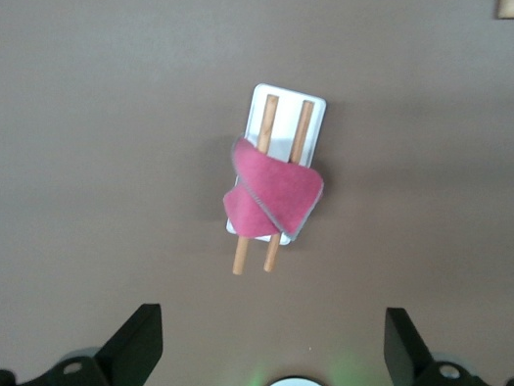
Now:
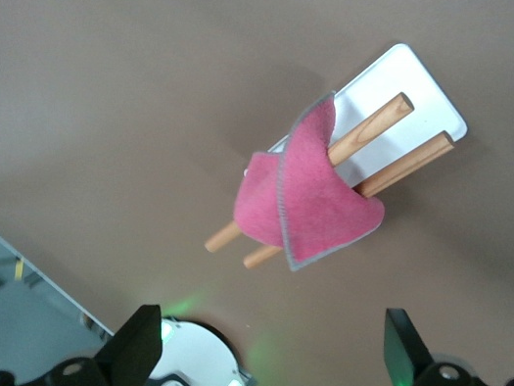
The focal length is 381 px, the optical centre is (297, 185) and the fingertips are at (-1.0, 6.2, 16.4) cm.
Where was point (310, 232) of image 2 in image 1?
[284, 206]
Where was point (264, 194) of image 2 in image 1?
[243, 201]
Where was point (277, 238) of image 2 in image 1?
[270, 225]
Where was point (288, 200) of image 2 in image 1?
[257, 190]
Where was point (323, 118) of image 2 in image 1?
[245, 143]
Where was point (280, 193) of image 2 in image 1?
[250, 190]
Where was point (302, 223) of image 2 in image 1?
[275, 202]
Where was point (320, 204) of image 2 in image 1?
[275, 180]
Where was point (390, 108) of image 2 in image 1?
[268, 104]
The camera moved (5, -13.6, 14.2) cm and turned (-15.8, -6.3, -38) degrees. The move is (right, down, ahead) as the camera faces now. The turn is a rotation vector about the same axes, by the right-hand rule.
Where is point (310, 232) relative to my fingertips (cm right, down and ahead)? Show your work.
Same point in image 1: (284, 206)
Lens distortion: small
Without the rotation = (284, 206) rotated by (15.8, 6.3, 38) degrees = (347, 108)
Disparity in y = 108 − 232 = -124 px
Pixels from centre = 108 − 185 = -77 px
Depth = (focal length × move down − pixels from centre × move ahead) ÷ disparity = (381 × (-13.6) − (-77) × 14.2) ÷ (-124) = (-5181.6 − (-1093.4)) ÷ (-124) = -4088.2 ÷ (-124) = 33.0 cm
Right of the camera = (x − centre x) × depth ÷ focal length = (310 − 297) × 33.0 ÷ 381 = 1.1 cm
Down from the camera = (y − centre y) × depth ÷ focal length = (232 − 185) × 33.0 ÷ 381 = 4.1 cm
From the fingertips = (right, down, depth) − fingertips = (1.1, 4.1, 33.0) − (-1.0, 6.2, 16.4) = (2.1, -2.1, 16.6) cm
Between the fingers? no
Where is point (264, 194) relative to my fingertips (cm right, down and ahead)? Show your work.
Same point in image 1: (243, 201)
Lens distortion: small
Without the rotation = (243, 201) rotated by (15.8, 6.3, 38) degrees = (317, 78)
Disparity in y = 78 − 194 = -116 px
Pixels from centre = 78 − 185 = -107 px
Depth = (focal length × move down − pixels from centre × move ahead) ÷ disparity = (381 × (-13.6) − (-107) × 14.2) ÷ (-116) = (-5181.6 − (-1519.4)) ÷ (-116) = -3662.2 ÷ (-116) = 31.6 cm
Right of the camera = (x − centre x) × depth ÷ focal length = (264 − 297) × 31.6 ÷ 381 = -2.7 cm
Down from the camera = (y − centre y) × depth ÷ focal length = (194 − 185) × 31.6 ÷ 381 = 0.7 cm
From the fingertips = (right, down, depth) − fingertips = (-2.7, 0.7, 31.6) − (-1.0, 6.2, 16.4) = (-1.7, -5.5, 15.2) cm
Between the fingers? no
